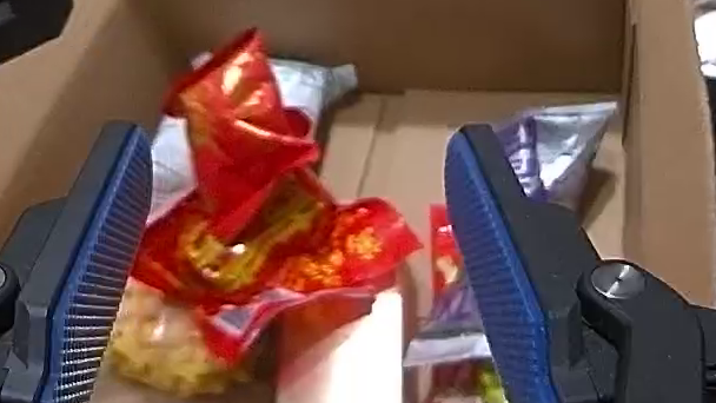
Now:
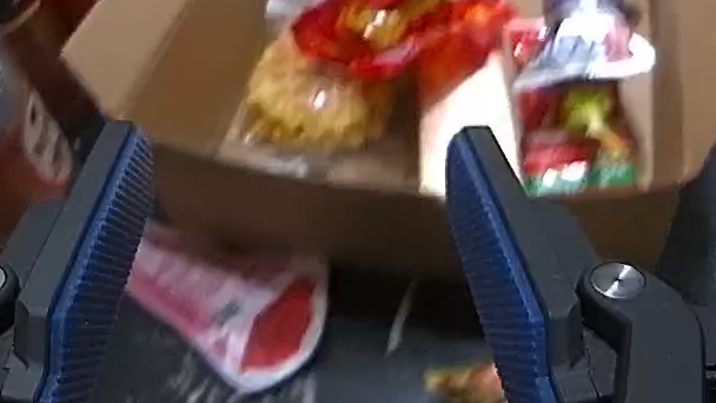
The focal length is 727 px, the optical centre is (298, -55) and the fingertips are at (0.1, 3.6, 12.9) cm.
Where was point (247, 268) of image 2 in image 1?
out of view
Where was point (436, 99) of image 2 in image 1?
[302, 365]
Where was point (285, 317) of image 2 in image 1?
out of view
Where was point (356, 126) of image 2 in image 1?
[213, 375]
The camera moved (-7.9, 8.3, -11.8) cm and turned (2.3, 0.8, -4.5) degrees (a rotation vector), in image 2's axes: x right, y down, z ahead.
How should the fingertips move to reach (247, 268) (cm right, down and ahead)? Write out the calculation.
Same point in image 1: out of view, so can't triangulate
Estimated depth ≈ 31.8 cm
Right of the camera ≈ -2.4 cm
Down from the camera ≈ 15.2 cm
From the fingertips = (right, down, depth) − fingertips = (-2.4, 15.2, 31.8) − (0.1, 3.6, 12.9) = (-2.5, 11.6, 18.9) cm
Between the fingers? no
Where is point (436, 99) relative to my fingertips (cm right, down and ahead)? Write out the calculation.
Same point in image 1: (302, 365)
Lens distortion: too large to triangulate
Estimated depth ≈ 33.7 cm
Right of the camera ≈ 6.6 cm
Down from the camera ≈ 7.3 cm
From the fingertips = (right, down, depth) − fingertips = (6.6, 7.3, 33.7) − (0.1, 3.6, 12.9) = (6.5, 3.7, 20.8) cm
Between the fingers? no
